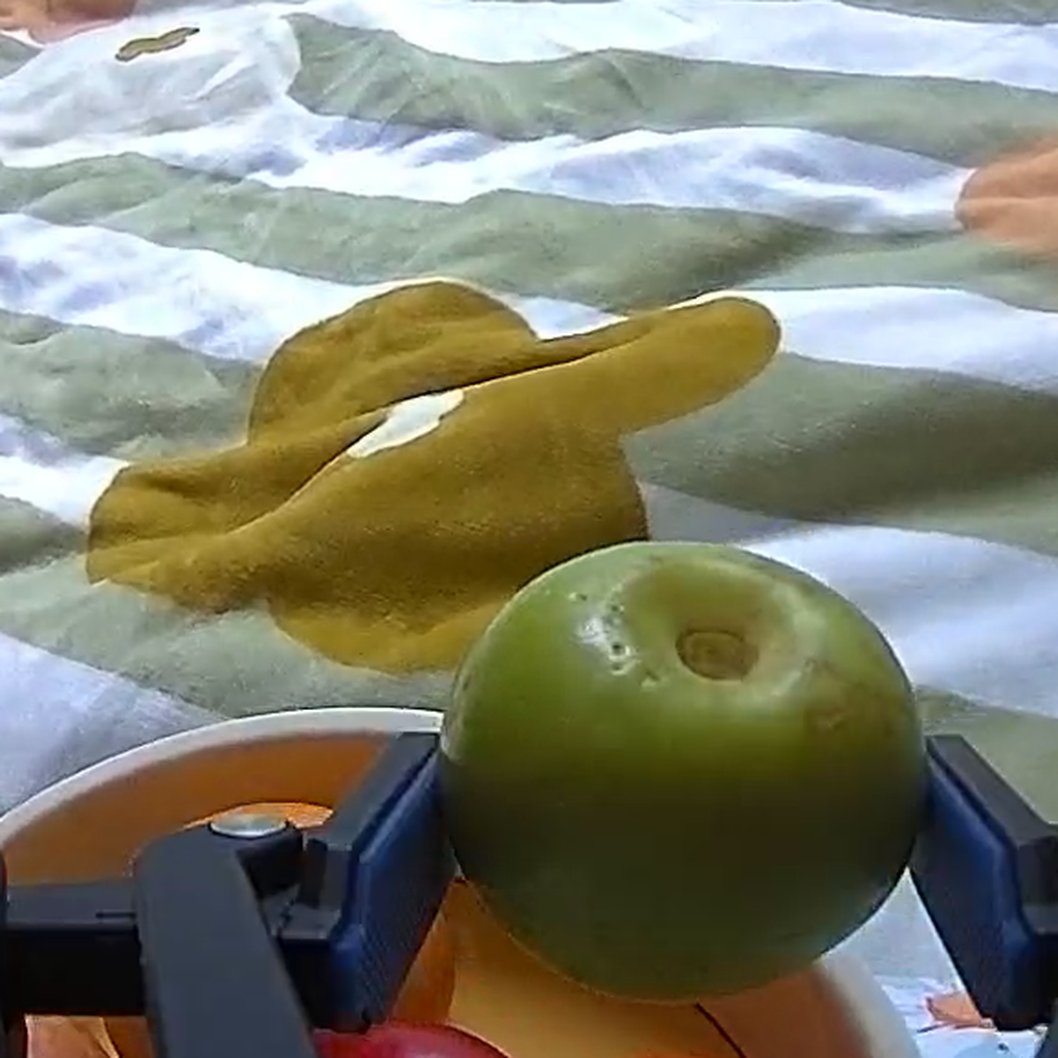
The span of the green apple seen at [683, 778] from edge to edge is 4.4 centimeters.
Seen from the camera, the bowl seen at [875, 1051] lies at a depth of 18.0 centimeters.
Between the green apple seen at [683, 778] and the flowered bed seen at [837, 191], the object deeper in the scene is the flowered bed.
